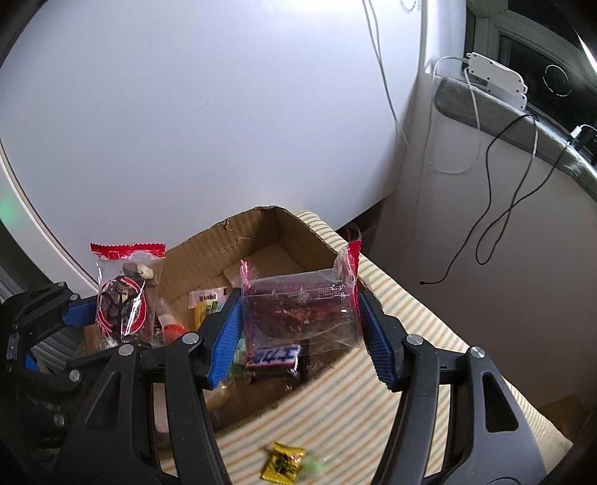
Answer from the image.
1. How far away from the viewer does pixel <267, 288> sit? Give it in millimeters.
~107 millimeters
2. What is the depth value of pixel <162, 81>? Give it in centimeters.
~13.9 centimeters
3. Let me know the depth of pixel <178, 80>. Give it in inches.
~5.8 inches
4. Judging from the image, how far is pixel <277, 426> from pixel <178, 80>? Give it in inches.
~12.6 inches
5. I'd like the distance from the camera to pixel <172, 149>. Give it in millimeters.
~187 millimeters
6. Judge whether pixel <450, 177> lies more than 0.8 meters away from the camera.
no
